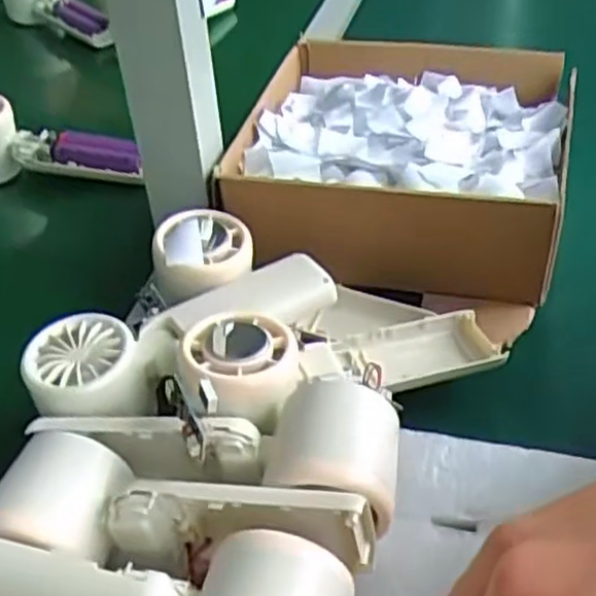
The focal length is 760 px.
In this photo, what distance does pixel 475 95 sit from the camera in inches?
22.01

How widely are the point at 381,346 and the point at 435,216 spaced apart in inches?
3.31

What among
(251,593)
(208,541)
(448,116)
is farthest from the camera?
(448,116)

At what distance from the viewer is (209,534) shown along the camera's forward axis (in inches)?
12.68

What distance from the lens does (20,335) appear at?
1.722ft

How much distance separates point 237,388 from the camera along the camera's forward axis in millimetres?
340

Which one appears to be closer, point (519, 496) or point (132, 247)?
point (519, 496)

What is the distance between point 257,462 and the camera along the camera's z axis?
1.080 ft

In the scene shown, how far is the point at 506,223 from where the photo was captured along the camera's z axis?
0.428 meters

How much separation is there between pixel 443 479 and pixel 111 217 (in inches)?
12.91

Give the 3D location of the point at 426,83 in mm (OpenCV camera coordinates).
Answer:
(95, -157, 576)

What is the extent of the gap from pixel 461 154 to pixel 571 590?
0.316m

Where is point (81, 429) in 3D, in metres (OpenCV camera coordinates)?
(-0.096, 0.059, 0.339)

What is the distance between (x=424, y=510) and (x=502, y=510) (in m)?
0.037

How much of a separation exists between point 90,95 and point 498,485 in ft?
2.382

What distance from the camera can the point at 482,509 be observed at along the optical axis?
34.6cm

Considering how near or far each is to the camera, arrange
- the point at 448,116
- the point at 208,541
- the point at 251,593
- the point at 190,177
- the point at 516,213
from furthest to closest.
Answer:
the point at 448,116
the point at 190,177
the point at 516,213
the point at 208,541
the point at 251,593

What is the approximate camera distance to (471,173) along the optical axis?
450 millimetres

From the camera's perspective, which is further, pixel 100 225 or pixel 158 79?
pixel 100 225

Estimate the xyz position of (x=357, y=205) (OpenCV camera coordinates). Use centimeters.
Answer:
(3.4, -5.2, 44.0)

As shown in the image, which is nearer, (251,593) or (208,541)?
(251,593)

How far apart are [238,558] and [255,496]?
26 mm

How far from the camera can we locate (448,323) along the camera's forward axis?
1.372ft
